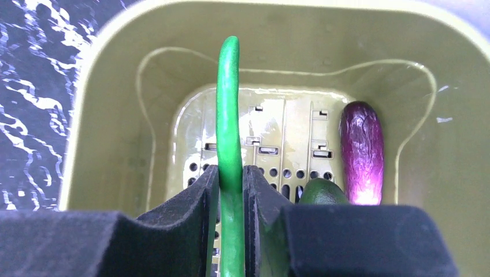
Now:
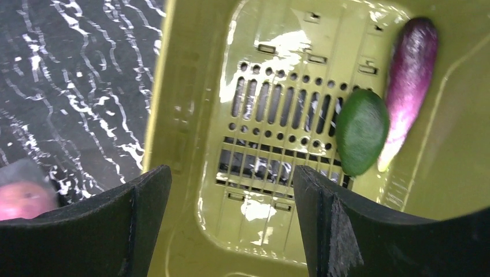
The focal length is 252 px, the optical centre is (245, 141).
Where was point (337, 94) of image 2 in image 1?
[296, 183]
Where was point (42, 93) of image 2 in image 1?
out of view
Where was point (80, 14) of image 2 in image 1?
[25, 132]
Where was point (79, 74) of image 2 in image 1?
[21, 194]
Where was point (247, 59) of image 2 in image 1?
[196, 159]
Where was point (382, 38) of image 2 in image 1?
[328, 122]
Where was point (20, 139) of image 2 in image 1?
out of view
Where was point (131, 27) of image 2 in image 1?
hidden
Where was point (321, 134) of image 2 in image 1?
hidden
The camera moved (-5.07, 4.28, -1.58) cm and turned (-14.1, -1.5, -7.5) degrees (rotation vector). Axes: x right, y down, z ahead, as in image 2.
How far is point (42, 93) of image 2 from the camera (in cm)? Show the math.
Match in image 1: out of view, so can't triangulate
Depth by eye ≈ 35.4 cm
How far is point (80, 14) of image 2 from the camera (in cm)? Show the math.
Match in image 1: (25, 132)
Lens distortion: small
Corrected for the turn = (25, 132) rotated by (14.1, 1.5, 7.5) degrees = (32, 39)
Shift in x = 32 − 80 = -48 px
Pixels from centre = 32 − 245 = -213 px
Depth = (focal length × move right − pixels from centre × move ahead) ÷ shift = (252 × (-5.07) − (-213) × (-1.58)) ÷ (-48) = (-1277.64 − 336.54) ÷ (-48) = -1614.18 ÷ (-48) = 33.6 cm
